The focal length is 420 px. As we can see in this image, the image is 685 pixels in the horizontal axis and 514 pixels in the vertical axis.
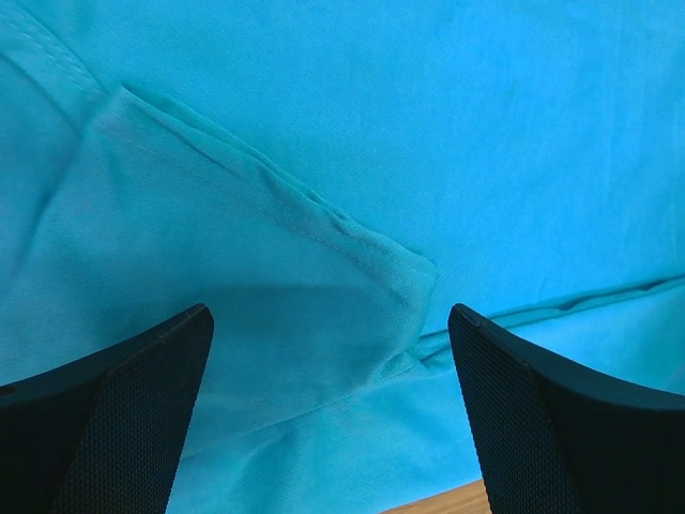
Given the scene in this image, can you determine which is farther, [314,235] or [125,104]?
[314,235]

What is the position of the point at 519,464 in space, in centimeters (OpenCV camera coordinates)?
(3.8, 4.4, 9.0)

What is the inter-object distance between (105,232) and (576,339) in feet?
0.833

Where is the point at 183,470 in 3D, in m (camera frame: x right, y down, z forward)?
(-0.065, 0.084, 0.168)

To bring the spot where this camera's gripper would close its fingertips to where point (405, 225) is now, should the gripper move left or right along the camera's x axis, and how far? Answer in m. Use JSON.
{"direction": "right", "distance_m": 0.032}

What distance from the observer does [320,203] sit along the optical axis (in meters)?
0.163

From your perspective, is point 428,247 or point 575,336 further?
point 575,336

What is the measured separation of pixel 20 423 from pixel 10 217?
0.285ft

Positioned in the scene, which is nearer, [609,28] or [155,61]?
[155,61]

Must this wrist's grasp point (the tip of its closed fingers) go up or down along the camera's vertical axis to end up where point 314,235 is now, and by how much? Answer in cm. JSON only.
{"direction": "up", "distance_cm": 2.9}

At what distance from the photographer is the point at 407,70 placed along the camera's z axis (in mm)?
163

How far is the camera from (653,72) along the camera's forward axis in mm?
224

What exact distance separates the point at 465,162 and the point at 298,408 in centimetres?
13.0

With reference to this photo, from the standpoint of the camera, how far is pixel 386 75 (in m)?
0.161

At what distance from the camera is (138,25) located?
125 mm

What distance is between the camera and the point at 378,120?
164 millimetres

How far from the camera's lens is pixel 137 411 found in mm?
97

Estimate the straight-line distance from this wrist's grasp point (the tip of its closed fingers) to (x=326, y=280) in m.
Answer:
0.025

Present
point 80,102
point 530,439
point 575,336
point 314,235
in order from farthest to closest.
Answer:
point 575,336 → point 314,235 → point 80,102 → point 530,439

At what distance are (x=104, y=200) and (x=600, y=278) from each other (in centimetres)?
25.9

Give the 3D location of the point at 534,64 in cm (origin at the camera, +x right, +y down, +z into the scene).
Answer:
(8.6, -9.0, 18.9)

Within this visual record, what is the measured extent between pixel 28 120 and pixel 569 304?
262 millimetres

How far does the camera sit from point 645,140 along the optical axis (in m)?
0.235

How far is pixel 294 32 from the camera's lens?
0.144 meters

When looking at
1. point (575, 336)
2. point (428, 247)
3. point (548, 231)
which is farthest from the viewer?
point (575, 336)

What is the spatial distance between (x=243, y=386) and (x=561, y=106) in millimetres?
195

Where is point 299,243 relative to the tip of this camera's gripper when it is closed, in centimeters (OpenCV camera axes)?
(-1.2, -2.6, 1.5)
